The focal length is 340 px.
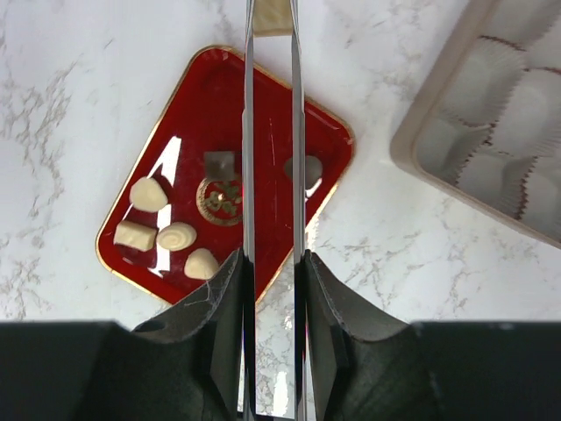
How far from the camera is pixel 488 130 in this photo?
29.3cm

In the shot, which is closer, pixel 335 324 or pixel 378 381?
pixel 378 381

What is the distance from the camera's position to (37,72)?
0.32 metres

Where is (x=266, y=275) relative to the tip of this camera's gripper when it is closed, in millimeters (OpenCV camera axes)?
(-10, 43, 192)

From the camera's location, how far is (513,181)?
30.9 cm

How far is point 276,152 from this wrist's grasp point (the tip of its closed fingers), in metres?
0.19

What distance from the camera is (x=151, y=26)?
306 mm

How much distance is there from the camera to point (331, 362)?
0.07 m

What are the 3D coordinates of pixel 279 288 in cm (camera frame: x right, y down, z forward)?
(0.0, 8.1, 35.7)

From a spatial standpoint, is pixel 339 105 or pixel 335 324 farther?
pixel 339 105

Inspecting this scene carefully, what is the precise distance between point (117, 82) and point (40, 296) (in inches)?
9.48

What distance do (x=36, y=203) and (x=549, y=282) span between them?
20.87 inches

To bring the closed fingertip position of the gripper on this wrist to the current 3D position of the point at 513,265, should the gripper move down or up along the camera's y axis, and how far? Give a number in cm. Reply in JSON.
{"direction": "down", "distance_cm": 3.5}

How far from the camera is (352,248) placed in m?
0.35

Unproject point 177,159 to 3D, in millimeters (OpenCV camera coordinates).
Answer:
(-97, -50, 328)

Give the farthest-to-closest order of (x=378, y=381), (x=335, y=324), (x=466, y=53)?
(x=466, y=53)
(x=335, y=324)
(x=378, y=381)

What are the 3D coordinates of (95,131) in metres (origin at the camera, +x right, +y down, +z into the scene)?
(-0.176, -0.077, 0.326)

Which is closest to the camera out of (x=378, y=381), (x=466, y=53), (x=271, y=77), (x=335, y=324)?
(x=378, y=381)

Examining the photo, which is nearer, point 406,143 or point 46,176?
point 406,143

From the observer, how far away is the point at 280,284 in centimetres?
35.6

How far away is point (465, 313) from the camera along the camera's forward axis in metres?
0.36

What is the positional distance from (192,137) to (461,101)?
9.88 inches

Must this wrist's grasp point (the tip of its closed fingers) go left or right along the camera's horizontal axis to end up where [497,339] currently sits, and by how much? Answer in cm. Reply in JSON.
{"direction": "right", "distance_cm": 2.3}

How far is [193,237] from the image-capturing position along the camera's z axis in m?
0.34

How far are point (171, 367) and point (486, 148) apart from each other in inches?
12.80

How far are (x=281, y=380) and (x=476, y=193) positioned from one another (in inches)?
11.11

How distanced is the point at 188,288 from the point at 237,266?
25.4 cm
